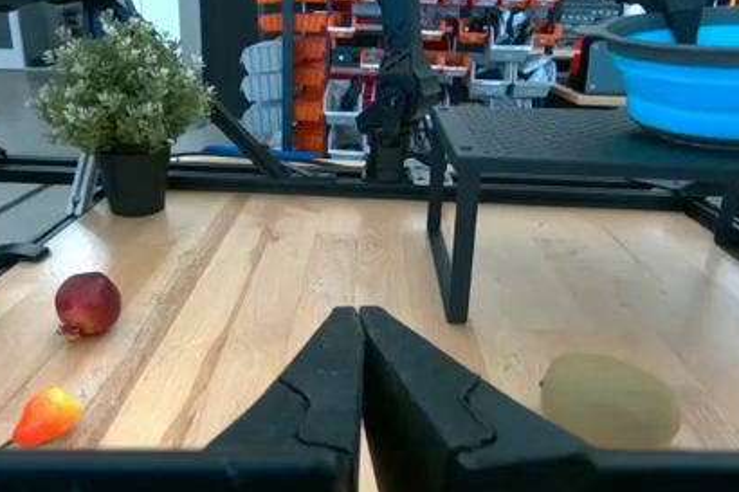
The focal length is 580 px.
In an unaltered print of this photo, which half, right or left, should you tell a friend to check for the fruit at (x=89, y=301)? left
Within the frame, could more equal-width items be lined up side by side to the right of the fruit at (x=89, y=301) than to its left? yes
